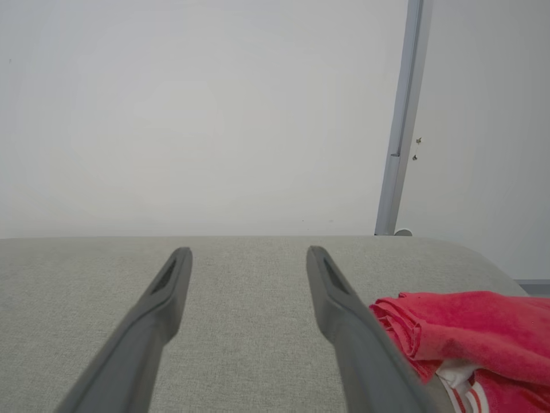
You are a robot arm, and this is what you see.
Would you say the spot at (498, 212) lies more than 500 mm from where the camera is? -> Yes
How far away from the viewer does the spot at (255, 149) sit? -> About 601 mm
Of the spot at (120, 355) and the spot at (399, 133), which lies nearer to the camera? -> The spot at (120, 355)
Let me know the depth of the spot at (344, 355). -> About 77 mm
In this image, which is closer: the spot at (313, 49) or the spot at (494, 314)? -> The spot at (494, 314)
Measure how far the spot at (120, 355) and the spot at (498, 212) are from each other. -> About 839 mm
